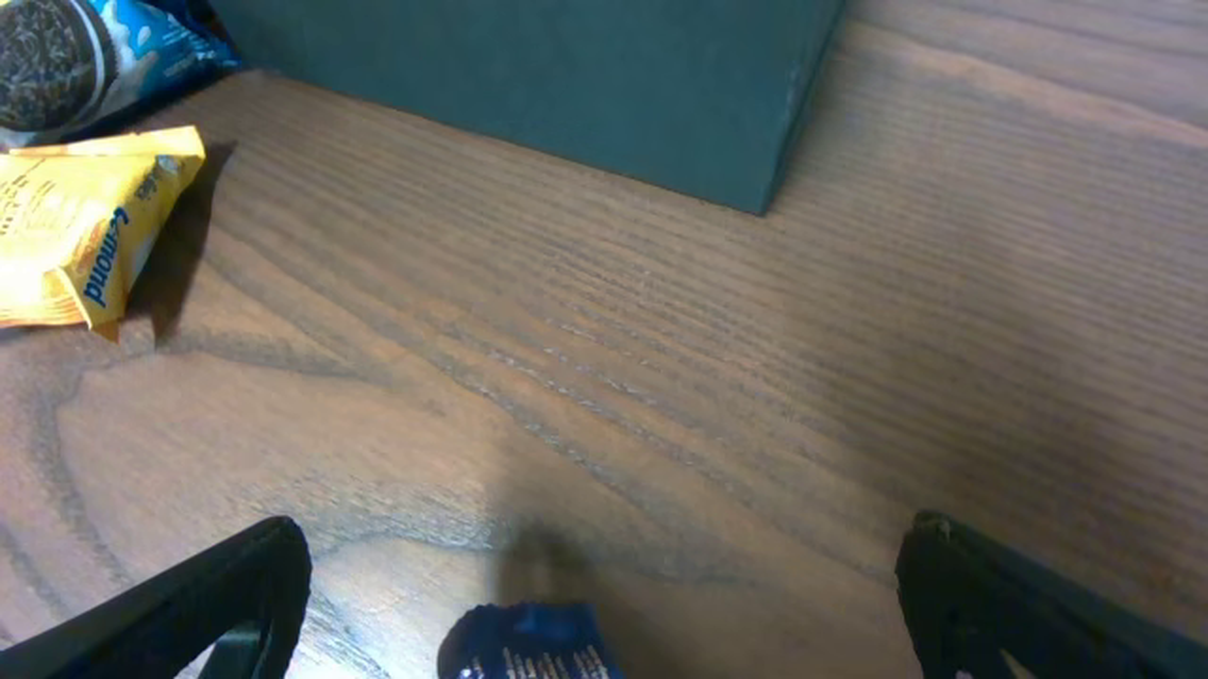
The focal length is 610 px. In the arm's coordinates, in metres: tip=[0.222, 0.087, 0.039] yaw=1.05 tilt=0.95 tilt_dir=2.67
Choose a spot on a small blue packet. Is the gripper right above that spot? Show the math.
Small blue packet: pixel (525, 640)
Going straight down, the gripper lands at: (613, 600)
Error right in the image ≈ -0.016 m
Error up in the image ≈ -0.009 m
Image right, in the arm's axes = (cos(yaw), sin(yaw)) = (cos(1.05), sin(1.05)) = (0.498, 0.867)
Image up, in the arm's axes = (-sin(yaw), cos(yaw)) = (-0.867, 0.498)
Move = error right × image right + error up × image up = -0.016 × (0.498, 0.867) + (-0.009) × (-0.867, 0.498) = (0.000, -0.018) m
Target = tip + move = (0.222, 0.087) + (0.000, -0.018) = (0.222, 0.069) m
Distance to move = √(0.000² + (-0.018)²) = 0.018 m
Lined up (within 0.02 m)? 0.018 < 0.02, so yes
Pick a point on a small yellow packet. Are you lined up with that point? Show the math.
Small yellow packet: pixel (89, 191)
Going straight down, the gripper lands at: (613, 600)
Error right in the image ≈ -0.150 m
Error up in the image ≈ 0.105 m
Image right, in the arm's axes = (cos(yaw), sin(yaw)) = (cos(1.05), sin(1.05)) = (0.498, 0.867)
Image up, in the arm's axes = (-sin(yaw), cos(yaw)) = (-0.867, 0.498)
Move = error right × image right + error up × image up = -0.150 × (0.498, 0.867) + 0.105 × (-0.867, 0.498) = (-0.166, -0.078) m
Target = tip + move = (0.222, 0.087) + (-0.166, -0.078) = (0.056, 0.009) m
Distance to move = √((-0.166)² + (-0.078)²) = 0.183 m
Lined up (within 0.02 m)? 0.183 ≥ 0.02, so no
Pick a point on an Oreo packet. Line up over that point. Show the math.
Oreo packet: pixel (99, 55)
Going straight down, the gripper lands at: (613, 600)
Error right in the image ≈ -0.169 m
Error up in the image ≈ 0.162 m
Image right, in the arm's axes = (cos(yaw), sin(yaw)) = (cos(1.05), sin(1.05)) = (0.498, 0.867)
Image up, in the arm's axes = (-sin(yaw), cos(yaw)) = (-0.867, 0.498)
Move = error right × image right + error up × image up = -0.169 × (0.498, 0.867) + 0.162 × (-0.867, 0.498) = (-0.225, -0.066) m
Target = tip + move = (0.222, 0.087) + (-0.225, -0.066) = (-0.003, 0.021) m
Distance to move = √((-0.225)² + (-0.066)²) = 0.234 m
Lined up before moving (within 0.02 m)? 0.234 ≥ 0.02, so no
